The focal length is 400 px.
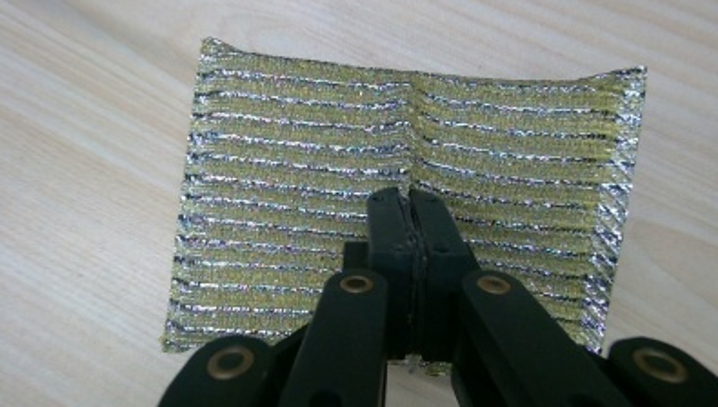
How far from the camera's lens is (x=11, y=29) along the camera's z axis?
0.16m

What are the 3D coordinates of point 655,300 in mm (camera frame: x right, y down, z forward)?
(103, 34, 134)

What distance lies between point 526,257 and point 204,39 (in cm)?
14.4

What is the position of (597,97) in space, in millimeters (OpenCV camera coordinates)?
(76, -34, 123)

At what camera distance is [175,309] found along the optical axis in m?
0.13

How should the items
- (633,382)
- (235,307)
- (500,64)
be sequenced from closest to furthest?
(633,382), (235,307), (500,64)

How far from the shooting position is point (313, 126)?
0.14m

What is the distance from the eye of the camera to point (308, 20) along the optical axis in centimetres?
15.5

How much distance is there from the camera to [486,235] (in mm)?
126

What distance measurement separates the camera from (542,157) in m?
0.13

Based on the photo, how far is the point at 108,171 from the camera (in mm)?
151

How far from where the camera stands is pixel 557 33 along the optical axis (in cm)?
14.9

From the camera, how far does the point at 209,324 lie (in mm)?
127

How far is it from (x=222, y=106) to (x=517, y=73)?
4.30 inches

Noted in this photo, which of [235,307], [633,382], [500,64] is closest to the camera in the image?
[633,382]

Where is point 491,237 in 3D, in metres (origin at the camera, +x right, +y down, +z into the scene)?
(0.043, 0.011, 0.126)

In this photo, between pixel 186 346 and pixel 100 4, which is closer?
pixel 186 346

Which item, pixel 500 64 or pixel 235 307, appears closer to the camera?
pixel 235 307

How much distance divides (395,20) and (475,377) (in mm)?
132

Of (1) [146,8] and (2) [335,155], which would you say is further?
(1) [146,8]

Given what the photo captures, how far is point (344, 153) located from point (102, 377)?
0.382 ft

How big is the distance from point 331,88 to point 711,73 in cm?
14.2
